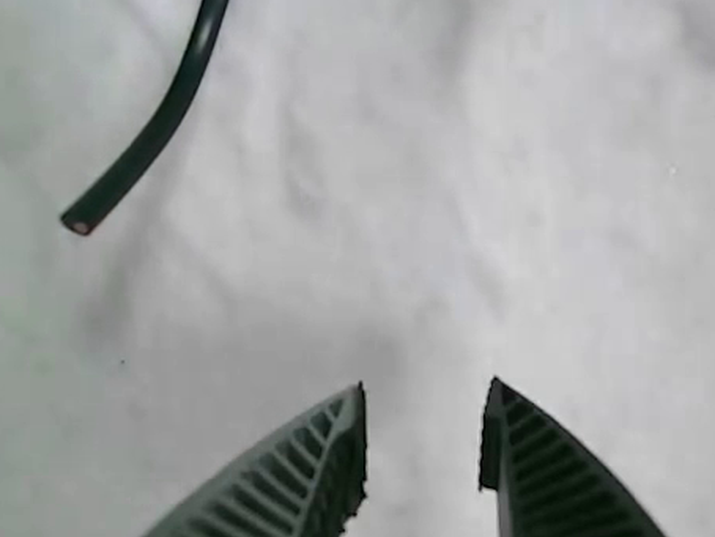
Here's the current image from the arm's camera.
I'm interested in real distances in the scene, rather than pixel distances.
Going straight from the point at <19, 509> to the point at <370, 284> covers 9.2cm.
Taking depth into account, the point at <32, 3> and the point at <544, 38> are 10.1cm apart.
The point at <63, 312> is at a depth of 15.3cm.
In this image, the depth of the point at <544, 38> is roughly 13.0cm.
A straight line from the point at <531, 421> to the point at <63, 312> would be 9.8cm long.
